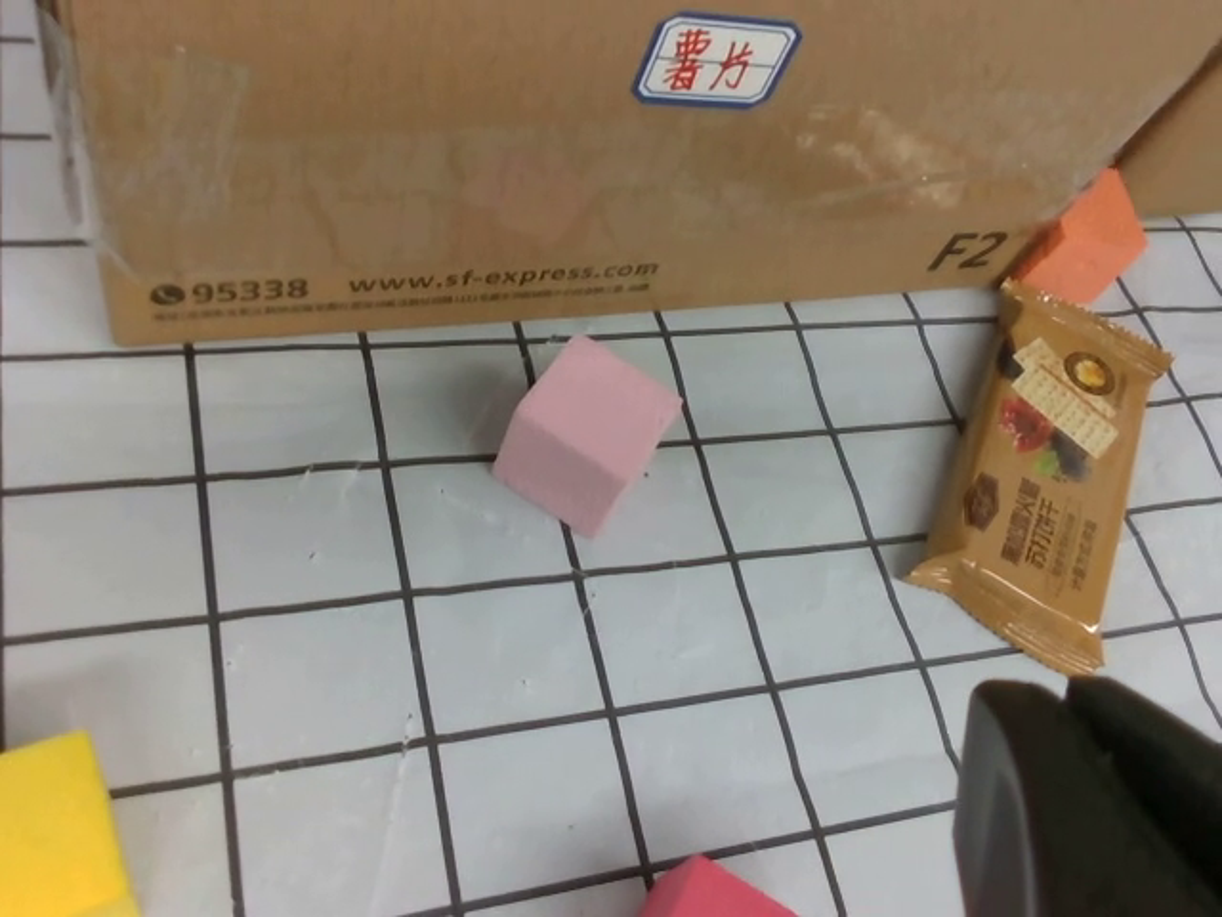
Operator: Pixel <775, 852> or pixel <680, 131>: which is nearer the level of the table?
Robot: Pixel <775, 852>.
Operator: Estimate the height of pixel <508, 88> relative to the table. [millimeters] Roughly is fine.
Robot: About 106 mm.
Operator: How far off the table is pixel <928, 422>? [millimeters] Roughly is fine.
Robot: About 0 mm.
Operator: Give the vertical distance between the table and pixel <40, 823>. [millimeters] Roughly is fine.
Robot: About 36 mm.
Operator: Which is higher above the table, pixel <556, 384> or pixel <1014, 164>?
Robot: Pixel <1014, 164>.
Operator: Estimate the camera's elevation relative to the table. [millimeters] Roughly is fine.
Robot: About 289 mm.
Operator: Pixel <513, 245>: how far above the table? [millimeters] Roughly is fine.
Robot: About 44 mm.
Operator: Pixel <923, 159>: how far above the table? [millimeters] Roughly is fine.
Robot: About 77 mm.
